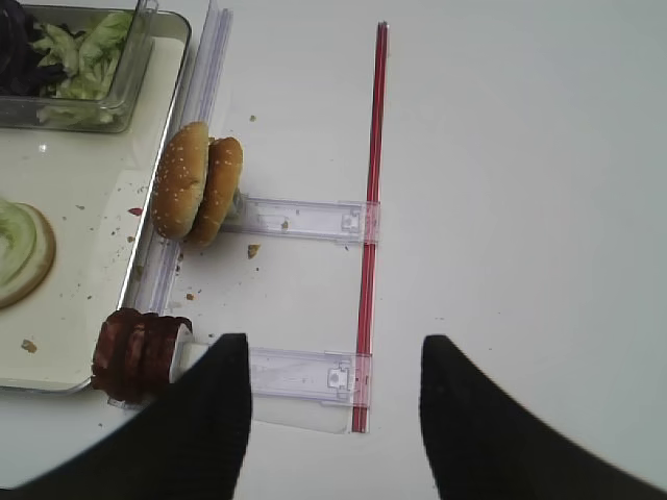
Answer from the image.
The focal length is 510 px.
farther from camera (point (166, 35) vs point (424, 474)) = point (166, 35)
distance from camera to point (488, 106) = 493 mm
point (327, 453)/point (313, 190) closer to camera = point (327, 453)
